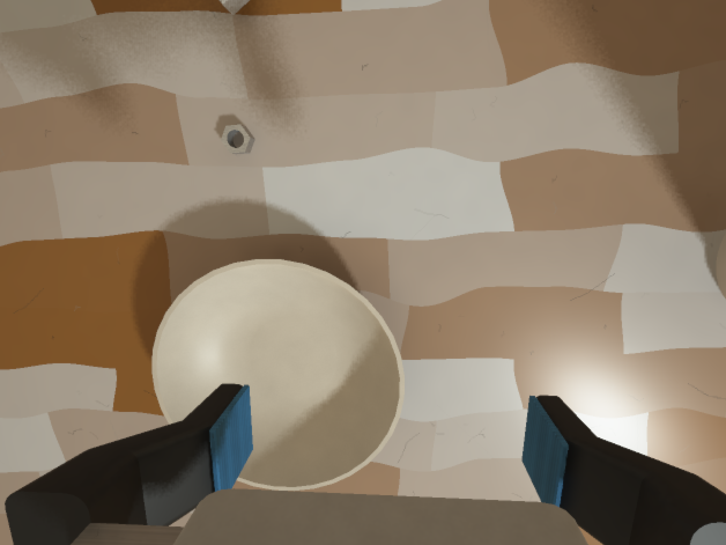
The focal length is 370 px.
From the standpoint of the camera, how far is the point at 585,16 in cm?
20.3

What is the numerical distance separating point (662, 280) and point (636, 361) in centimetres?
5.9

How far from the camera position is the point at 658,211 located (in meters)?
0.223

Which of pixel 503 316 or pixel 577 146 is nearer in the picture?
pixel 577 146

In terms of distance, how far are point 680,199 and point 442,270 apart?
0.154 metres

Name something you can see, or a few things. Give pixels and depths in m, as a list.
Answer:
- bowl [289, 367]: 0.268 m
- nut [229, 139]: 0.233 m

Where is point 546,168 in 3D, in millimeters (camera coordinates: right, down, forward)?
(114, -64, 224)

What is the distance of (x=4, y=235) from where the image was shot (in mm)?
268

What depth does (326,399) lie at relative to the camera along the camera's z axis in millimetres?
271

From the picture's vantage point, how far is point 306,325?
0.849ft

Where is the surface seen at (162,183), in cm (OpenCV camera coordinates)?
(-13.1, -5.8, 24.9)

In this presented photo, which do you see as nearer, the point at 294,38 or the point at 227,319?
the point at 294,38

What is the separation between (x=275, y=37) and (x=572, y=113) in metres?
0.184

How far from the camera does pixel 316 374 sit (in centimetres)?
26.7

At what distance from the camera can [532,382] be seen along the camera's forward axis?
0.845ft

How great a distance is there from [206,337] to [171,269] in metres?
0.053

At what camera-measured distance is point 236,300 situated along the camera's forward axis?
0.822 feet
